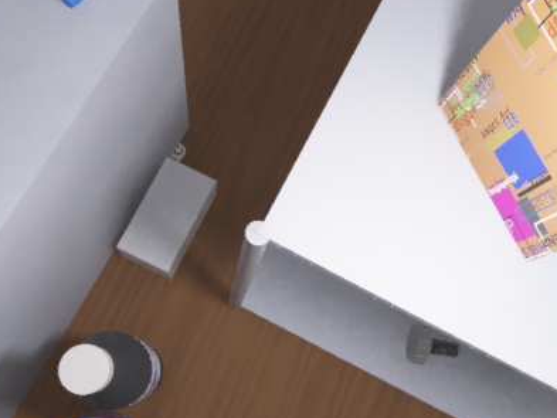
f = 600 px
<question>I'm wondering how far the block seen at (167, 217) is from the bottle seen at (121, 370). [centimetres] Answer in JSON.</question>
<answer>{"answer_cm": 20.1}</answer>
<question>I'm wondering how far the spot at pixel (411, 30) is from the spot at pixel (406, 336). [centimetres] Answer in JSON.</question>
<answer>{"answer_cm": 35.5}</answer>
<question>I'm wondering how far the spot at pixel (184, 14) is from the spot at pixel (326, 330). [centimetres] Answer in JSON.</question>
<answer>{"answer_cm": 38.1}</answer>
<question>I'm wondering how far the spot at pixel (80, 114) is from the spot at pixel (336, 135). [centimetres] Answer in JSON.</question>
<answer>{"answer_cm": 16.1}</answer>
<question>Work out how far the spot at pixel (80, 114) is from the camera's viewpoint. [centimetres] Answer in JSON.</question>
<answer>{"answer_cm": 37.5}</answer>
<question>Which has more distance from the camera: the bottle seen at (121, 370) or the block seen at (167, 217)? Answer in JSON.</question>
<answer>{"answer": "block"}</answer>
